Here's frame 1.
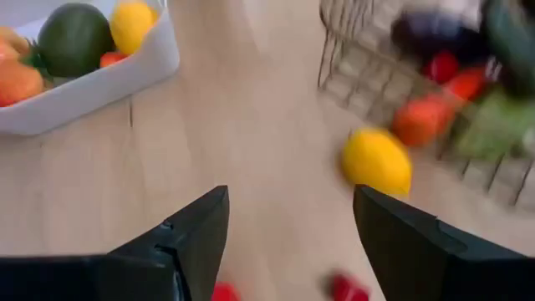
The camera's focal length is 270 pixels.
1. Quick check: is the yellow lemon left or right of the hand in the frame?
Right.
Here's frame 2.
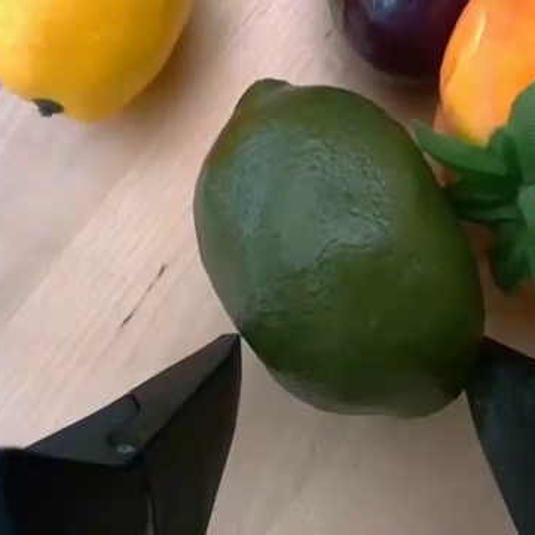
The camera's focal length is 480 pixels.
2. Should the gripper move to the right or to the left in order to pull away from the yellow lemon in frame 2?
Right.
